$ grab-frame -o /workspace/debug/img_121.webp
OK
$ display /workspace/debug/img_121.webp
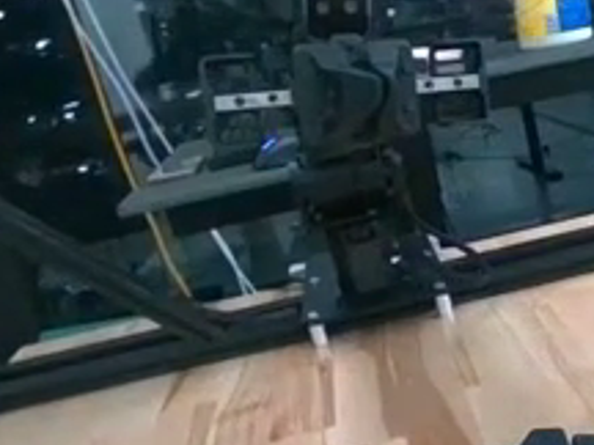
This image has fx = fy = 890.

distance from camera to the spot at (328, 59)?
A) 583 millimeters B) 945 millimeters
A
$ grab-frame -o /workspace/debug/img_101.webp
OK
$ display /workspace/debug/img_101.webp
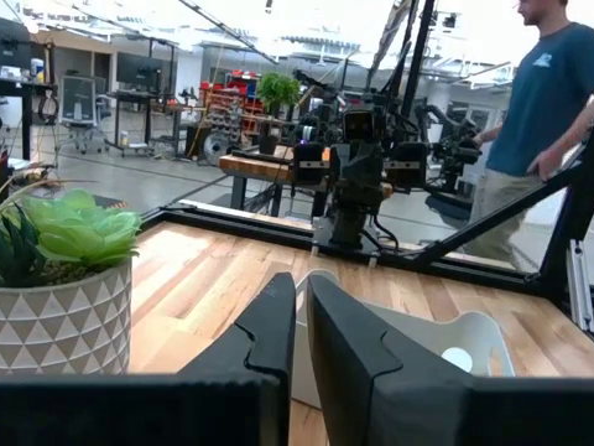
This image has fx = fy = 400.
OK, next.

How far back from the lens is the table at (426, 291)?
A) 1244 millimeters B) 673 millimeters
B
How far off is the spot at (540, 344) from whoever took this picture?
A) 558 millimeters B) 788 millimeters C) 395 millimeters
A
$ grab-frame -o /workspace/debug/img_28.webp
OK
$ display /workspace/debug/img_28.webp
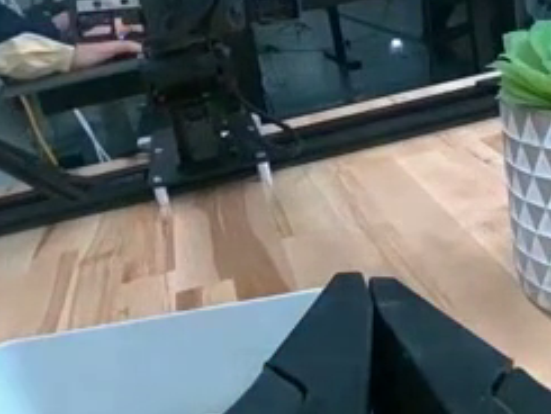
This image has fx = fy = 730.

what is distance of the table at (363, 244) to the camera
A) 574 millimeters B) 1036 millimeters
A
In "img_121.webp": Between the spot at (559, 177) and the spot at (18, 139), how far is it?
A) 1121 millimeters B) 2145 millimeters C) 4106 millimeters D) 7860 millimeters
B
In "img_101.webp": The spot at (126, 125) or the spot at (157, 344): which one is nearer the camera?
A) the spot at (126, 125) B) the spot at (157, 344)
B
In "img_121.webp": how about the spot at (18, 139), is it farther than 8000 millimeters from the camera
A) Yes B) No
B
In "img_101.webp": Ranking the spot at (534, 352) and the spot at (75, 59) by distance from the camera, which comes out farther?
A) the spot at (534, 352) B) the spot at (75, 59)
B
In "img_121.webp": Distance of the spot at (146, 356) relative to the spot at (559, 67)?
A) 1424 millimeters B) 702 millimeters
B
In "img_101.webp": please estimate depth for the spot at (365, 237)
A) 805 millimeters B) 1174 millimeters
A
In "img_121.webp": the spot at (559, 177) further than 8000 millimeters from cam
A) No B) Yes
A
